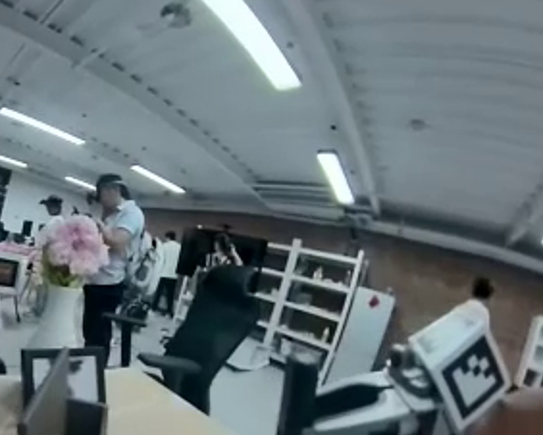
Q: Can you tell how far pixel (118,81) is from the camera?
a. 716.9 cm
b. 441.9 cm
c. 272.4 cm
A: c
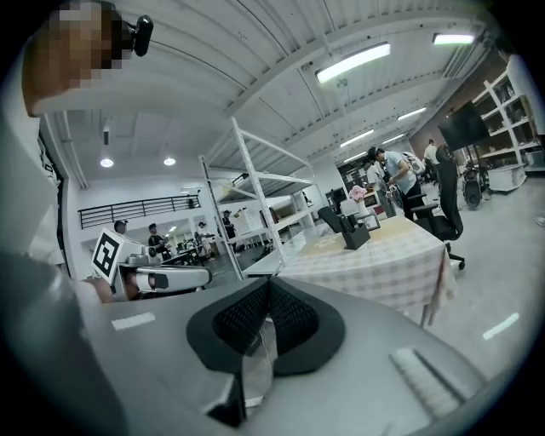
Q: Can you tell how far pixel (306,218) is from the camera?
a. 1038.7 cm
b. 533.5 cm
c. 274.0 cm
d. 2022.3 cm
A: c
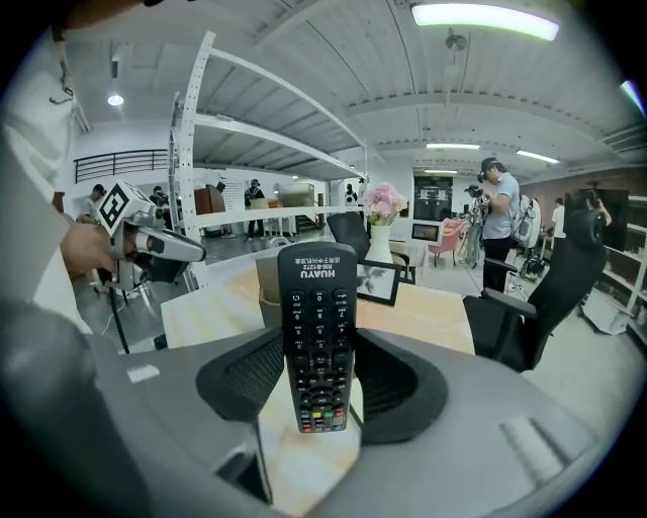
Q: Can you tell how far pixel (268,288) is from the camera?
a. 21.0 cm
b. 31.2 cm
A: b
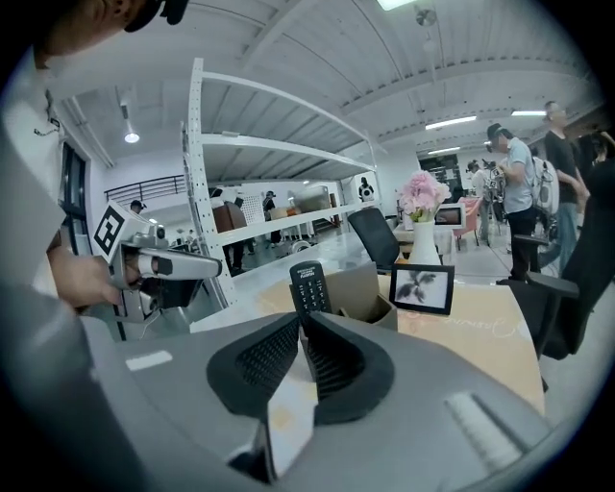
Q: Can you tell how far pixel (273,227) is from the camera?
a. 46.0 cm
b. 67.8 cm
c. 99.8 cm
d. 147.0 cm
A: b
